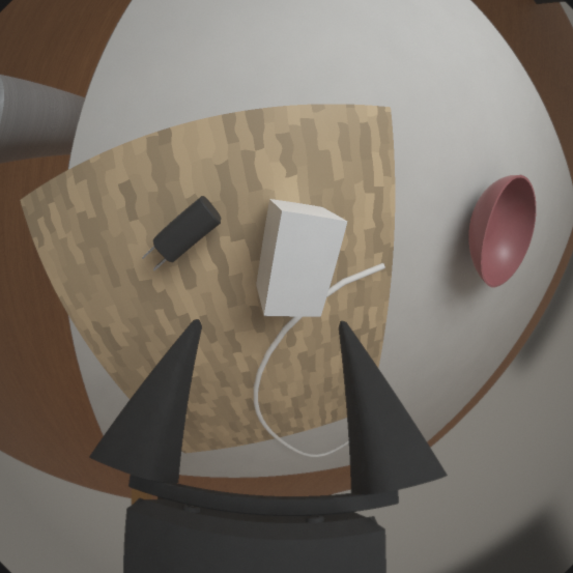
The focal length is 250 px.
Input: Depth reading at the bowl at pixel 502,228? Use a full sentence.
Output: From the lens, the bowl at pixel 502,228 is about 243 mm away.
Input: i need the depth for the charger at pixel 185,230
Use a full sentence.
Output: The depth of the charger at pixel 185,230 is 150 mm.
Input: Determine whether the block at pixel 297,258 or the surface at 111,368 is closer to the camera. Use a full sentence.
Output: In this photo, of the block at pixel 297,258 and the surface at 111,368, the one closer to the camera is the block at pixel 297,258.
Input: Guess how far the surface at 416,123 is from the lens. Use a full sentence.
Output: By my estimate, the surface at 416,123 is 168 mm from the camera.
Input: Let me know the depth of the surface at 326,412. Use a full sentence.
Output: The surface at 326,412 is at a depth of 345 mm.
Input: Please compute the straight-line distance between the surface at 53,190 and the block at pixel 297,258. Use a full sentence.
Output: Measured in 3D, the distance from the surface at 53,190 to the block at pixel 297,258 is 208 mm.
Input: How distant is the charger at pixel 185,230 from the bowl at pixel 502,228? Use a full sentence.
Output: The bowl at pixel 502,228 and the charger at pixel 185,230 are 376 mm apart.
